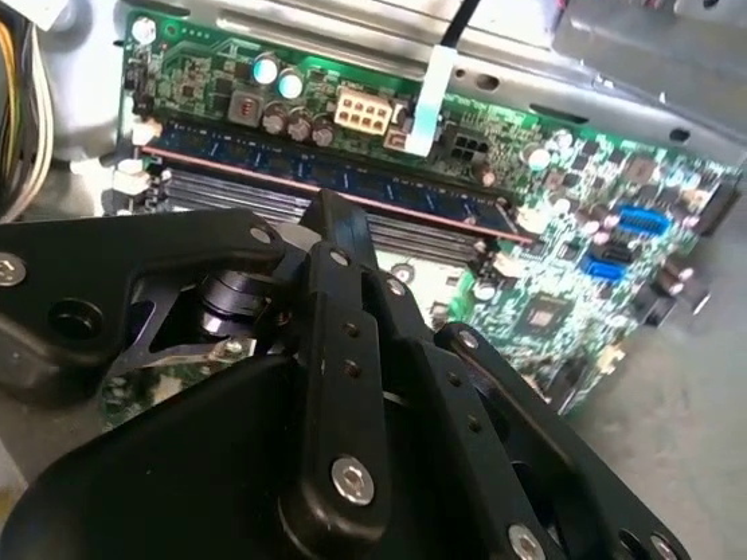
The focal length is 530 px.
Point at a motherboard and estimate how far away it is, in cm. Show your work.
Position in the image: (539, 230)
Edges: (135, 153), (706, 300)
Span in the image = √((706 − 135)² + (300 − 153)²) = 590 px
Physical span ≈ 23.8 cm
Depth = focal length × physical span / span in the image = 530 × 23.8 / 590 = 21.4 cm
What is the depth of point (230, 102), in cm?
19.2
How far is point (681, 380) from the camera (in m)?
0.23
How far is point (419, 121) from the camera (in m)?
0.18
